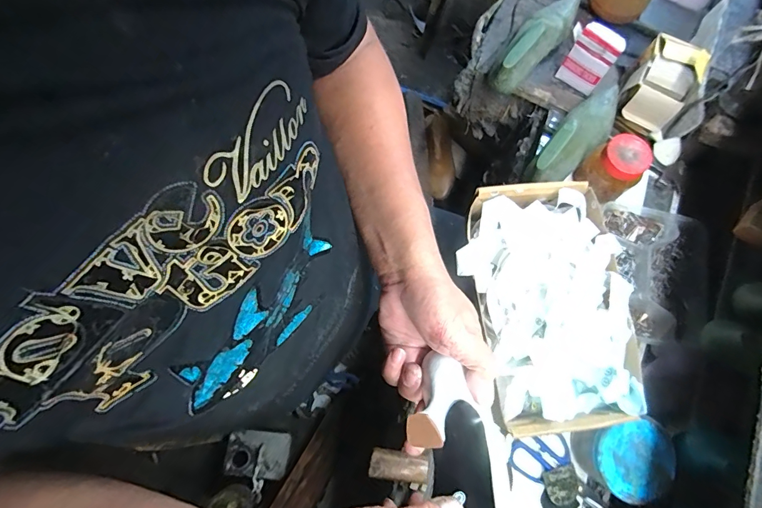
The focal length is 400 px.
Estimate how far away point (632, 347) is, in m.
0.506
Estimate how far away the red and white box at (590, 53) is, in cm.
71.4
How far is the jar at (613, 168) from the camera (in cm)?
64.4
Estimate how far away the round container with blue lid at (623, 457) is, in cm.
54.8
